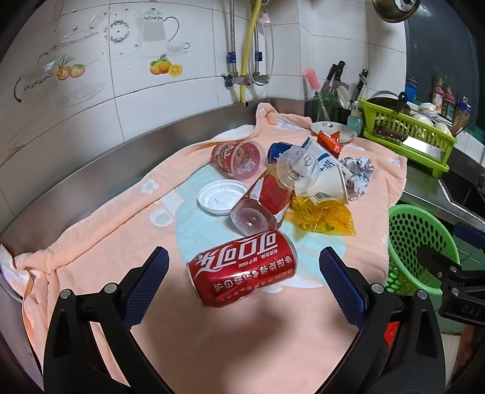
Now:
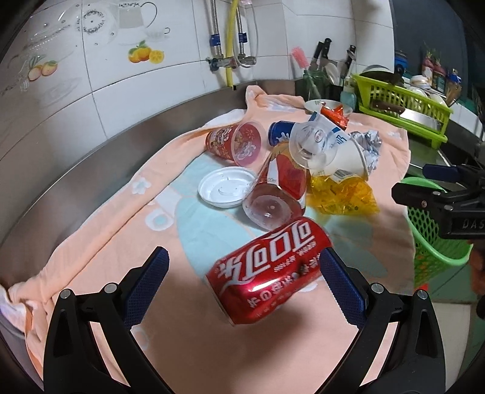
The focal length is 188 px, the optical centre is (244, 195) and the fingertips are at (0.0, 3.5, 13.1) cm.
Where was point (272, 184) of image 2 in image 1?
[253, 199]
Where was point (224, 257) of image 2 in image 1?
[204, 251]
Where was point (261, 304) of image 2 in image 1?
[225, 291]
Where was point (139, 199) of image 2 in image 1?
[147, 198]
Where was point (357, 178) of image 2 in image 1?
[335, 202]
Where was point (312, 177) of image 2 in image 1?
[295, 196]
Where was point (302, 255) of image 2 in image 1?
[263, 258]
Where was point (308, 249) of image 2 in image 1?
[269, 255]
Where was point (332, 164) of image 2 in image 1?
[313, 186]
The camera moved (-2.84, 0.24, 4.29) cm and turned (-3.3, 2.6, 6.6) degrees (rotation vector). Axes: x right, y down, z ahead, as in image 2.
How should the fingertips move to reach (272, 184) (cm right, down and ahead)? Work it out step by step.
In image 1: (253, 199)
Lens distortion: small
Corrected for the turn = (253, 199) rotated by (3.3, -2.6, -6.6) degrees = (244, 188)
Shift in x = 244 - 272 = -28 px
Pixels from centre = 244 - 244 = 0 px
Depth = (focal length * move right - pixels from centre * move ahead) / shift = (188 * (-2.84) - 0 * 4.29) / (-28) = (-533.92 - 0) / (-28) = -533.92 / (-28) = 19.1 cm
Right of the camera = (x - centre x) * depth / focal length = (272 - 244) * 19.1 / 188 = 2.8 cm
Down from the camera = (y - centre y) * depth / focal length = (184 - 195) * 19.1 / 188 = -1.1 cm
Offset = (right, down, depth) - fingertips = (2.8, -1.1, 19.1) - (0.0, 3.5, 13.1) = (2.8, -4.6, 6.0) cm
Would the fingertips close on that exact spot? no
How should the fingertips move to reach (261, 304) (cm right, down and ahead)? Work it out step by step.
In image 1: (225, 291)
Lens distortion: too large to triangulate
Depth: about 12.0 cm
Right of the camera: about 1.3 cm
Down from the camera: about 8.0 cm
Offset = (right, down, depth) - fingertips = (1.3, 8.0, 12.0) - (0.0, 3.5, 13.1) = (1.3, 4.5, -1.1) cm
Would the fingertips close on that exact spot? no
